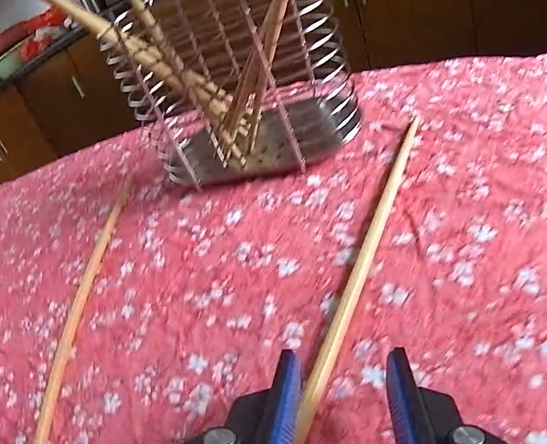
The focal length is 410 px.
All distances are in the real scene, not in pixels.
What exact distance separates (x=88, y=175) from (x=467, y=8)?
1.246 metres

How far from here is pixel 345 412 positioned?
0.437 feet

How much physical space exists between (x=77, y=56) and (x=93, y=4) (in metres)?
0.536

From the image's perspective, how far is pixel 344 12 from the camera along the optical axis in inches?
47.34

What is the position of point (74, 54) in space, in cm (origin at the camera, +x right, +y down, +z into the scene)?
(-83.8, -69.3, 143.3)

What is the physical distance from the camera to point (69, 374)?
19.7 centimetres

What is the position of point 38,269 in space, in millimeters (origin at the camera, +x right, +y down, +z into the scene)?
(-198, 33, 297)

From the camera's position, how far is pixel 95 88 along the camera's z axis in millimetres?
1534

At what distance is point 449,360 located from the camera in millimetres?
133

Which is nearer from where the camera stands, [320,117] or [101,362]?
[101,362]

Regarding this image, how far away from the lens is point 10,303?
0.278 meters

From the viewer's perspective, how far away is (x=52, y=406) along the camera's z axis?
18.1cm

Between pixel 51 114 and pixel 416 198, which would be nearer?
pixel 416 198

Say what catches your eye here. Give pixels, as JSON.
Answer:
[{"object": "wire utensil holder", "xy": [246, 96]}]

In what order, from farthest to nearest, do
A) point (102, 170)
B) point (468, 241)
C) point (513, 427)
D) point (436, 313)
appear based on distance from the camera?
point (102, 170), point (468, 241), point (436, 313), point (513, 427)

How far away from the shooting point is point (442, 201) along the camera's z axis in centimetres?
19.6

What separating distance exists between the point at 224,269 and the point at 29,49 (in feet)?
7.106

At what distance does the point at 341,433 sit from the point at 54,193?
396mm
